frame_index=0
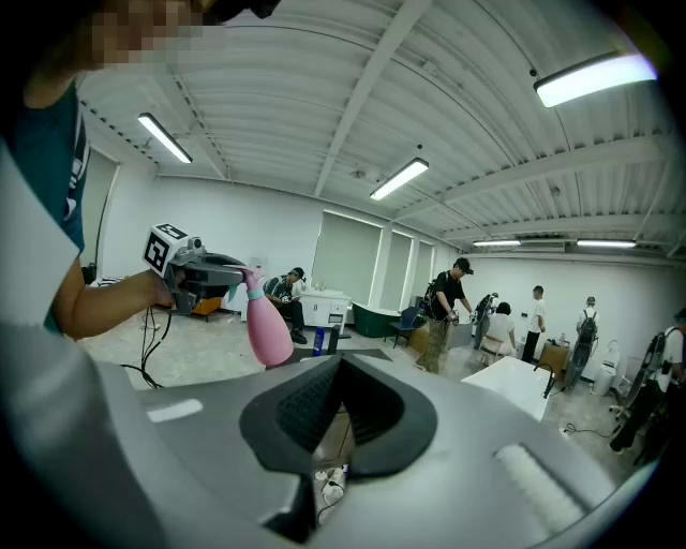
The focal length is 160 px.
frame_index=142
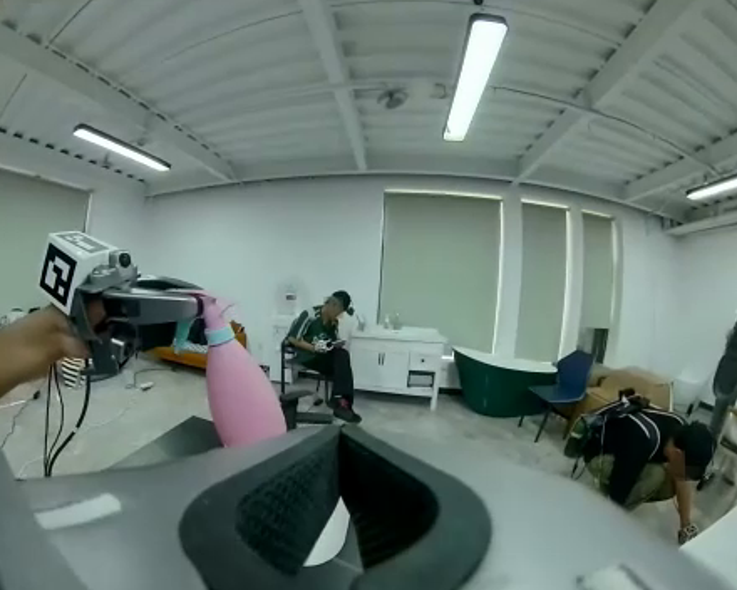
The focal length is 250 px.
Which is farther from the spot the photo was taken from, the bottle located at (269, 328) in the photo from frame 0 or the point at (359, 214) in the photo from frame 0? That's the point at (359, 214) in the photo from frame 0.
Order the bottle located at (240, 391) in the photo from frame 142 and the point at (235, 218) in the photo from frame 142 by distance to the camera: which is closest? The bottle located at (240, 391) in the photo from frame 142.
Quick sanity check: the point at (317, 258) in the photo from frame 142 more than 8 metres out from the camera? no
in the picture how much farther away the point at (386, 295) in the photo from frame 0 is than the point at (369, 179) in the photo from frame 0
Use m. Something like 1.78 metres.
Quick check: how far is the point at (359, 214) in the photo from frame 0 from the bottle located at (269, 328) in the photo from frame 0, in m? Looks like 3.98 metres.
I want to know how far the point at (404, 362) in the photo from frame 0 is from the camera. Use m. The depth is 2.53 metres.
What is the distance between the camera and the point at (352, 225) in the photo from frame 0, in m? That's 3.94 metres.
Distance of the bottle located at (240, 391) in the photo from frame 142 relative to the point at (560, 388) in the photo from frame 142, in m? Close to 3.23 metres.
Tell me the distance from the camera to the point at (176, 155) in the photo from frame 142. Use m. Maybe 2.67 metres.
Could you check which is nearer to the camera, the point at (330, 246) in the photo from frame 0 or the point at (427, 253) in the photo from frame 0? The point at (330, 246) in the photo from frame 0.
